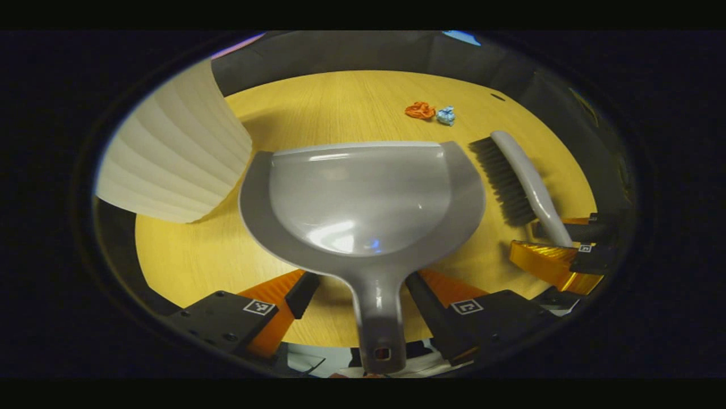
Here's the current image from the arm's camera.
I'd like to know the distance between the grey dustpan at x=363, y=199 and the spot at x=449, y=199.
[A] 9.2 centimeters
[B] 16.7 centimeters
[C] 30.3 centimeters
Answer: A
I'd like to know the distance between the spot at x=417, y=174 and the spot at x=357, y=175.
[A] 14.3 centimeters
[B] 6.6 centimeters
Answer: B
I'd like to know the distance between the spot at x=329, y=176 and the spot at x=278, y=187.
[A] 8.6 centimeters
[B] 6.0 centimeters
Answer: B
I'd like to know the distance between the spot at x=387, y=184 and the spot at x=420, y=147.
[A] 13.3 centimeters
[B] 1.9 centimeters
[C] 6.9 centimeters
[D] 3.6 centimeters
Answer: C
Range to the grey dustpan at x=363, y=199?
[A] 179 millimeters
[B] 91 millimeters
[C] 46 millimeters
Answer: A
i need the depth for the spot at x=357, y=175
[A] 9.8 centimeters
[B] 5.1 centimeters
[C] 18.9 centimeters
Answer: C
